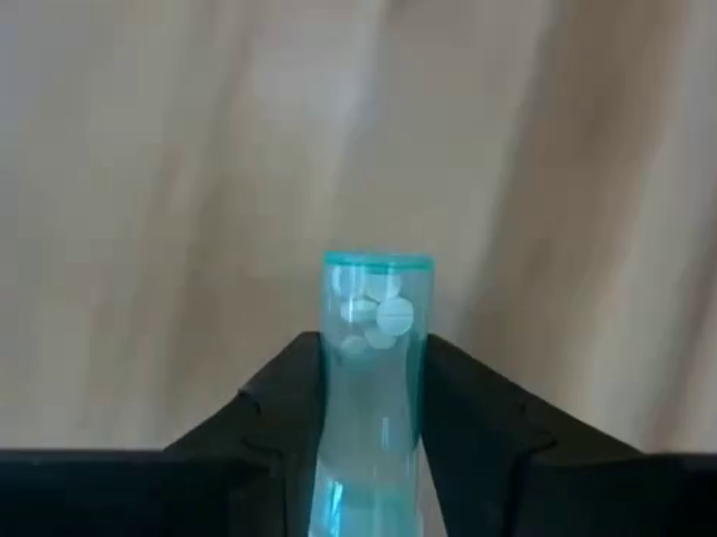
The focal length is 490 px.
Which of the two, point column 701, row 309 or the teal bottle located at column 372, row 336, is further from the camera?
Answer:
Point column 701, row 309 is the more distant one.
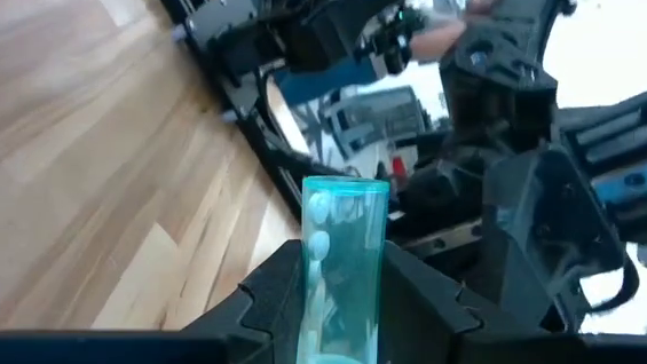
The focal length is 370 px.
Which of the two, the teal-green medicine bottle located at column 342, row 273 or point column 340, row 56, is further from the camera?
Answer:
Point column 340, row 56 is the more distant one.
